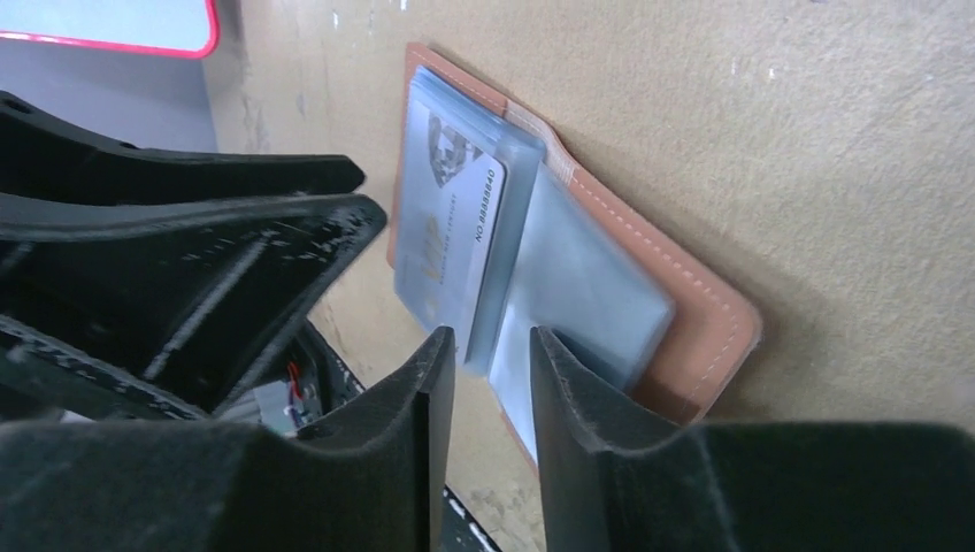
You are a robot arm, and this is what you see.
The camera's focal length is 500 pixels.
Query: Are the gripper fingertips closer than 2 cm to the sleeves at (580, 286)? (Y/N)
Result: N
